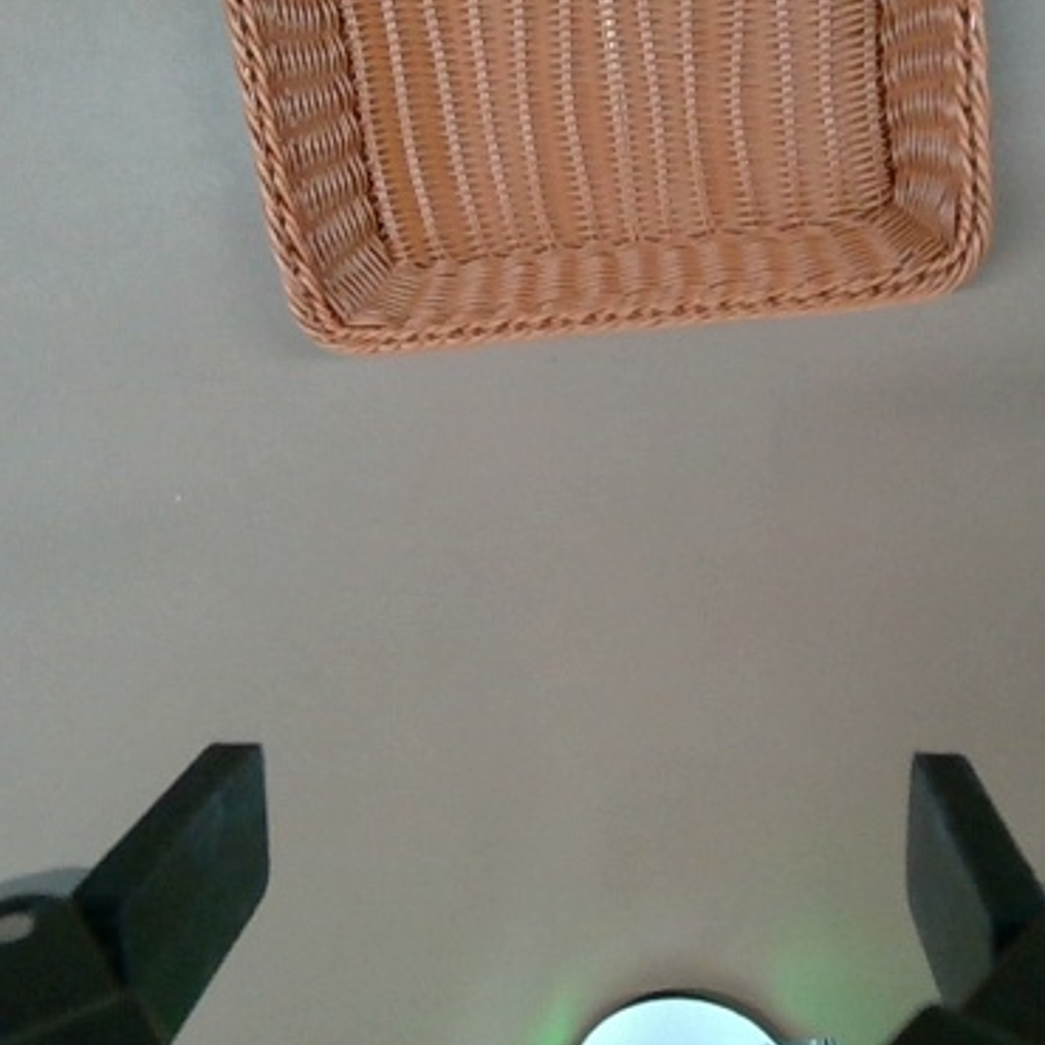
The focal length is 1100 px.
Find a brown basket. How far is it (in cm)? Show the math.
Pixel: (608, 49)
Opposite edges: (245, 106), (979, 9)
Size in the image = sqrt((979 - 245)**2 + (106 - 9)**2) = 740 px
Physical size ~ 34.1 cm
Distance from the camera = focal length * physical size / size in the image = 1100 * 34.1 / 740 = 50.7 cm
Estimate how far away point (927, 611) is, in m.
0.630
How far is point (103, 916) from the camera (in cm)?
11.4
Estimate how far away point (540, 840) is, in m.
0.677
